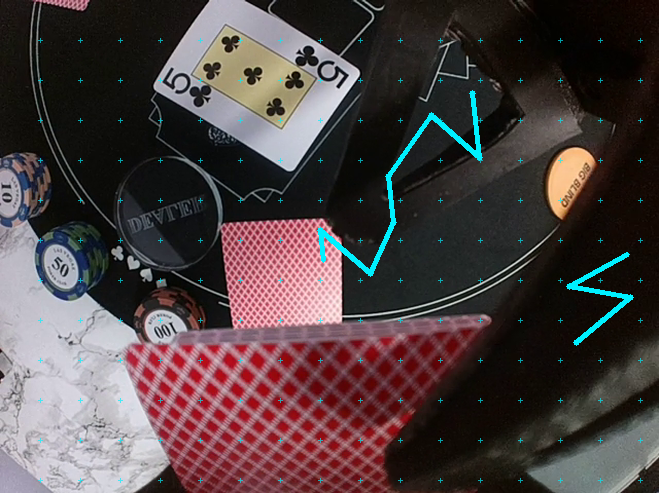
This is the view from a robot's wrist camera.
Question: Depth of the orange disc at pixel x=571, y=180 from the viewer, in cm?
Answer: 18.2 centimetres

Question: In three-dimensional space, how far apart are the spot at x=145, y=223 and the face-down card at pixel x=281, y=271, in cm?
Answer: 7.8 centimetres

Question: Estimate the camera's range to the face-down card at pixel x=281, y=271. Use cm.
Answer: 18.5 centimetres

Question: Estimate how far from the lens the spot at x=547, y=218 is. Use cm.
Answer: 19.2 centimetres

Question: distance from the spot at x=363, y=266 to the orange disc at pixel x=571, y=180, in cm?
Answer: 14.3 centimetres

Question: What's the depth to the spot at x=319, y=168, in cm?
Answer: 17.1 centimetres

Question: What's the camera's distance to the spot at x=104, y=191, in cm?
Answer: 16.1 centimetres

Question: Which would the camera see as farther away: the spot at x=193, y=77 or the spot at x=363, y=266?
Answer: the spot at x=363, y=266

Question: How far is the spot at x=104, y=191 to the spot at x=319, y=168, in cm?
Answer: 12.0 centimetres

